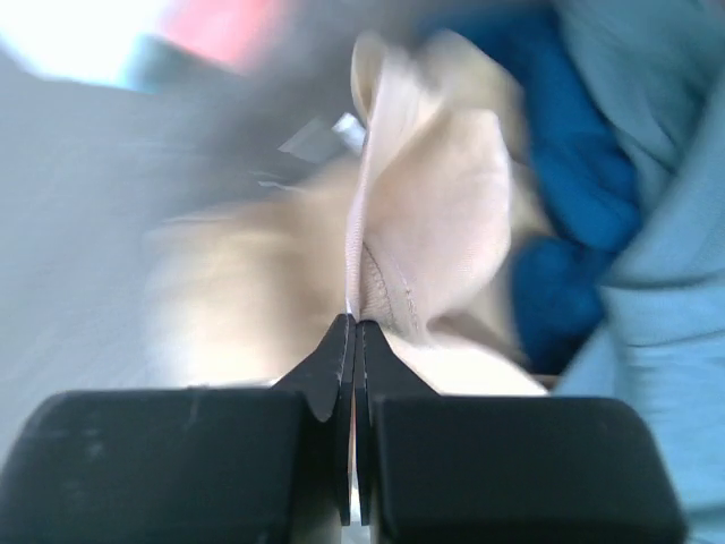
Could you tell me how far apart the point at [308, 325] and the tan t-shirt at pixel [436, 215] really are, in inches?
3.6 in

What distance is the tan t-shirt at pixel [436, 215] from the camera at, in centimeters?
18.8 cm

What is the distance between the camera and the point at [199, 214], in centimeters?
31.6 cm

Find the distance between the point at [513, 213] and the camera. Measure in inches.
8.5 in

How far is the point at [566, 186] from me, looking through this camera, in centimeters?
20.2 cm

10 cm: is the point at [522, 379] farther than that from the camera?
Yep

